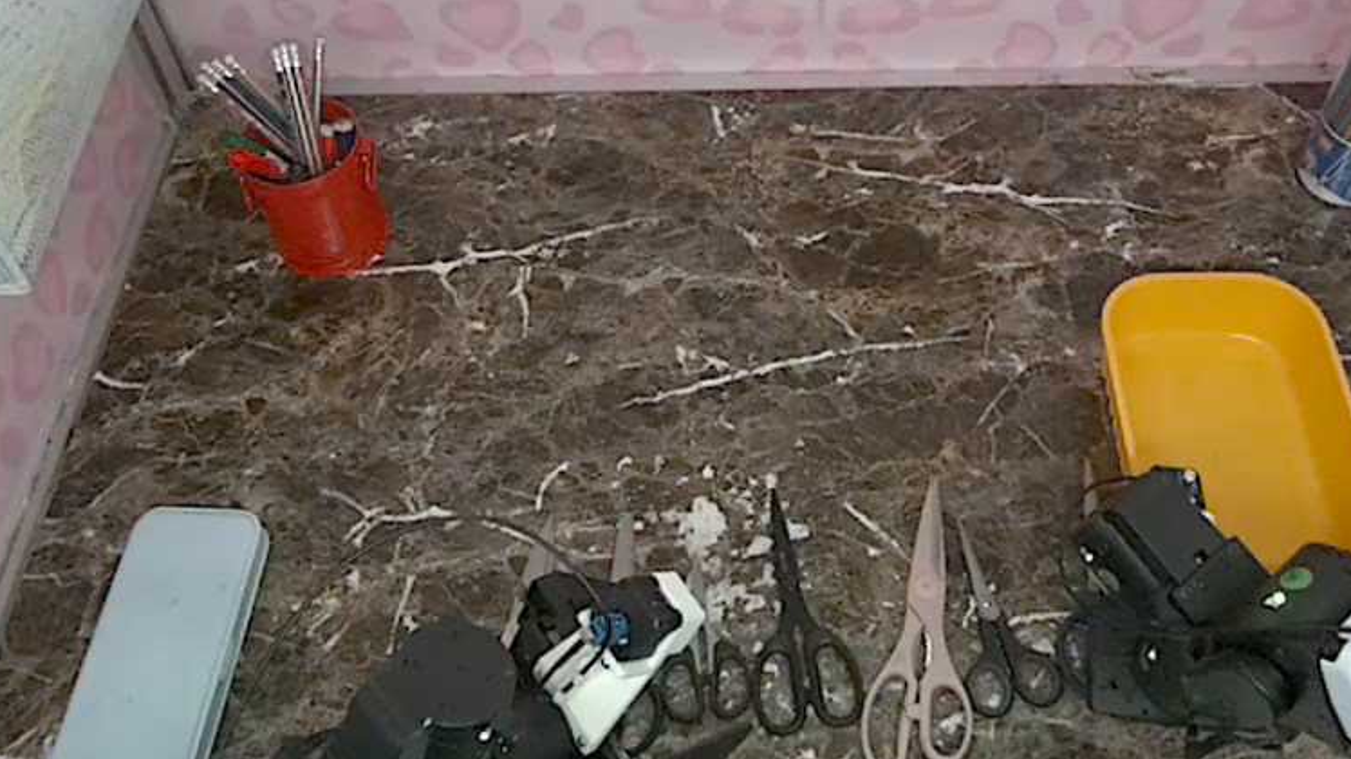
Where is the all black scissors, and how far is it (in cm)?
(806, 669), 89.2 cm
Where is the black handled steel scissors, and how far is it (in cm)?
(629, 590), 65.4 cm
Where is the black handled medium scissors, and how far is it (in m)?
(1005, 669), 0.892 m
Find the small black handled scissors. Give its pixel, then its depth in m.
(699, 682), 0.890 m
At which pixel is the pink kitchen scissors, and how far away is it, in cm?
(920, 691), 87.4 cm
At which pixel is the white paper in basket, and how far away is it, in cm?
(17, 33), 86.6 cm
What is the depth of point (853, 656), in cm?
89.4
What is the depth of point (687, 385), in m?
1.029
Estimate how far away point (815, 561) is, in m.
0.939
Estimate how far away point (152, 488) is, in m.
0.984
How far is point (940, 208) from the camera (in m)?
1.142
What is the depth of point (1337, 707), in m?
0.595
